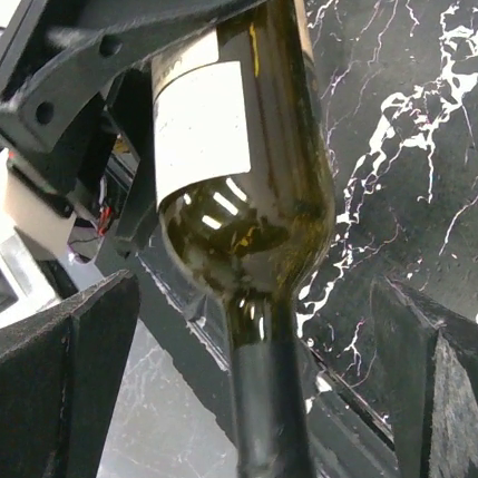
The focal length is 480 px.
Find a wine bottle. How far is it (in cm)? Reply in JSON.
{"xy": [242, 162], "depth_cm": 17.5}
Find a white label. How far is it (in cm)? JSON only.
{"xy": [202, 146], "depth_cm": 17.8}
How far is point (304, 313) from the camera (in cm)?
41.7
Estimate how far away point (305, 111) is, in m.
0.19
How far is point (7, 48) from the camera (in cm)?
15.4
